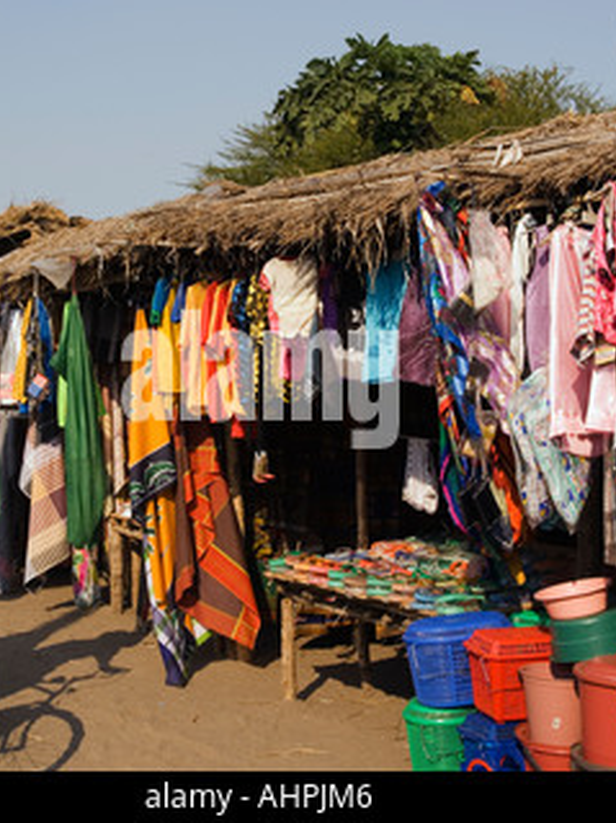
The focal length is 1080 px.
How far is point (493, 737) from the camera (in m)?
4.766
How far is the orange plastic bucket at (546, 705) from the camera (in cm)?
451.6
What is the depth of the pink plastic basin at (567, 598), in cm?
453.9
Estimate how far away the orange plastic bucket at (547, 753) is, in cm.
453.1
